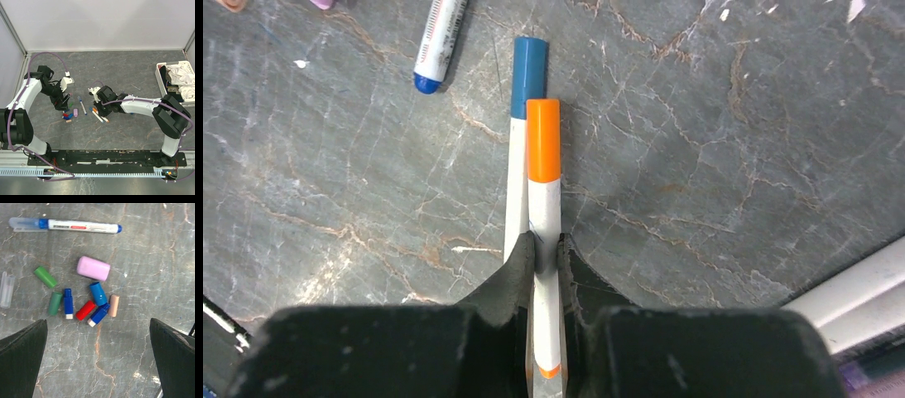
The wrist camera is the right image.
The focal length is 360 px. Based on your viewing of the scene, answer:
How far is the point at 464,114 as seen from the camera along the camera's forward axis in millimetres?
155

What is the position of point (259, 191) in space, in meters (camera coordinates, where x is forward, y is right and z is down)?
(0.185, -0.153, -0.005)

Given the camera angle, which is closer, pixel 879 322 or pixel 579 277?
pixel 579 277

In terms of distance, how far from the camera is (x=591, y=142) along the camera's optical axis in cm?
15.0

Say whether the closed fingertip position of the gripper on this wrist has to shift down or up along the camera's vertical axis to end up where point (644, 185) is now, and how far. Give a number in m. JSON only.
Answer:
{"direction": "up", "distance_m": 0.023}

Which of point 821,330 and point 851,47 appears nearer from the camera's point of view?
point 851,47

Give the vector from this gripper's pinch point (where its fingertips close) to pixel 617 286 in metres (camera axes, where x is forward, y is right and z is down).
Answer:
(0.019, 0.032, 0.024)

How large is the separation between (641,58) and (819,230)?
0.101 meters

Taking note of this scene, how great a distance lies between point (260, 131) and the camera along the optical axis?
0.573 ft

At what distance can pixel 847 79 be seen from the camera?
0.422 feet

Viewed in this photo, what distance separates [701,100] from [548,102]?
0.200ft

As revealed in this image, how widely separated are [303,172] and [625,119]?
15.9 centimetres

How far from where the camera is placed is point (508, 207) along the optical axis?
0.525ft

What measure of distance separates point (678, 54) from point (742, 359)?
5.06 inches

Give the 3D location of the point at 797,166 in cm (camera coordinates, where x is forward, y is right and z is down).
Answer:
(14.0, 9.7, -1.3)

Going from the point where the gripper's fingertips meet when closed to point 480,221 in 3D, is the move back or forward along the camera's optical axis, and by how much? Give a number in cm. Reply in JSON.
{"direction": "forward", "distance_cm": 2.0}

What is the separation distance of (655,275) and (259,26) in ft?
0.690

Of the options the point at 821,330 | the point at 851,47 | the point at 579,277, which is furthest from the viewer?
the point at 821,330

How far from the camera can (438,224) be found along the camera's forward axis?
0.571 feet

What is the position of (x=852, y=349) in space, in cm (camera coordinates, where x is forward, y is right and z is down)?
(15.8, 13.4, 6.6)

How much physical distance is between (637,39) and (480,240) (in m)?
0.111

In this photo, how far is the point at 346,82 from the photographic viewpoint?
16.0 cm

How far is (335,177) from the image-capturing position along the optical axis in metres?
0.176

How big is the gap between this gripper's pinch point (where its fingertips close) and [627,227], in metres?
0.036

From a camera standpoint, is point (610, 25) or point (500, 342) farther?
point (610, 25)

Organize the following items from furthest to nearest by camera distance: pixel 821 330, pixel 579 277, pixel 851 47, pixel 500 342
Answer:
pixel 821 330
pixel 851 47
pixel 579 277
pixel 500 342

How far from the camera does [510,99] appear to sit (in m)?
0.150
